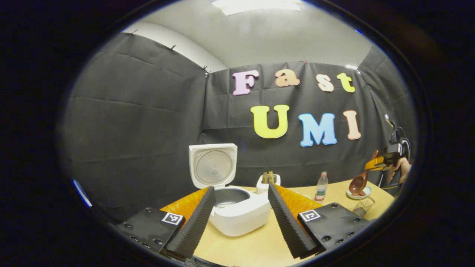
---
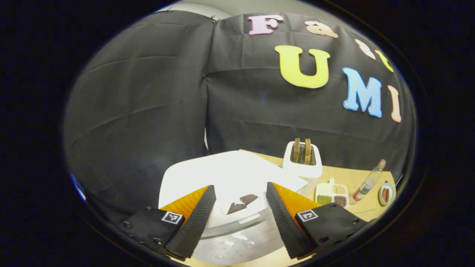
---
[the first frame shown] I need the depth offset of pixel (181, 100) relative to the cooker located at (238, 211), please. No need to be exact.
about 29 in

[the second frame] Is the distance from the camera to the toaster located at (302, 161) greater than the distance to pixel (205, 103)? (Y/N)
N

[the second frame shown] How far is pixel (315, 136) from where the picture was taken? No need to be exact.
about 24 in

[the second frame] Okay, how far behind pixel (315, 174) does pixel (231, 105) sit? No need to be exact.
about 21 in

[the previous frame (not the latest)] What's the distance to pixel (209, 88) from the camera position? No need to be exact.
about 54 in

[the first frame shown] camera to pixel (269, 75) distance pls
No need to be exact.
about 43 in

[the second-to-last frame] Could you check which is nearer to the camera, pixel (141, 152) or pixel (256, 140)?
pixel (141, 152)

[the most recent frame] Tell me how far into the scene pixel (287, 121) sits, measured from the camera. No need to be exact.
about 26 in

